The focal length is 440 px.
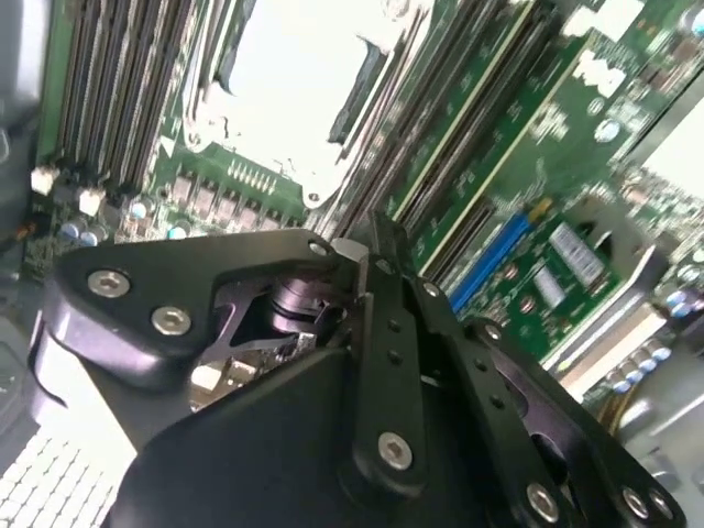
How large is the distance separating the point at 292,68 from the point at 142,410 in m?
0.135

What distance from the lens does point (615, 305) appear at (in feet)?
0.444

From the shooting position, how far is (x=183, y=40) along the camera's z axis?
164mm

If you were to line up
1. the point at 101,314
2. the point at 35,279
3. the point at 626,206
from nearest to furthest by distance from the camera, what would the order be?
the point at 101,314 → the point at 626,206 → the point at 35,279

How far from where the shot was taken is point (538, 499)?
6.5cm

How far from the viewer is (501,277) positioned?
19.0cm

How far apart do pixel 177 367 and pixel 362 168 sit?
13.6 cm

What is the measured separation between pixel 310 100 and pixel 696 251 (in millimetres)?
190

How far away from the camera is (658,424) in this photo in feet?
0.742

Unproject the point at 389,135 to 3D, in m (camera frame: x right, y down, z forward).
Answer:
(0.016, -0.052, 0.179)

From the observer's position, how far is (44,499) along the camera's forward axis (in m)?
0.160

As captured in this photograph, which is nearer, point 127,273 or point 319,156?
point 127,273

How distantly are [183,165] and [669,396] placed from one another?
26.9 cm

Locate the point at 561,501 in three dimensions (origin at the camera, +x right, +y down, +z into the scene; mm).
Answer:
(33, 38, 68)

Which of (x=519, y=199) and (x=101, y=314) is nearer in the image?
(x=101, y=314)

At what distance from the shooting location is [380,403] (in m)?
0.071

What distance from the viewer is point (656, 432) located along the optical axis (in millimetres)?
226

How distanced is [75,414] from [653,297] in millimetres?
244

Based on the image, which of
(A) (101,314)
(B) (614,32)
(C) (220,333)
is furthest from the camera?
(B) (614,32)

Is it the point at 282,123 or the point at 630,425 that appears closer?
the point at 282,123

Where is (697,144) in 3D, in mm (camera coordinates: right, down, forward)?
(135, -46, 167)

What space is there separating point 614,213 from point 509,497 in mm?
120

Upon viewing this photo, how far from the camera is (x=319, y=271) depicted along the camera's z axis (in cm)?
11.3
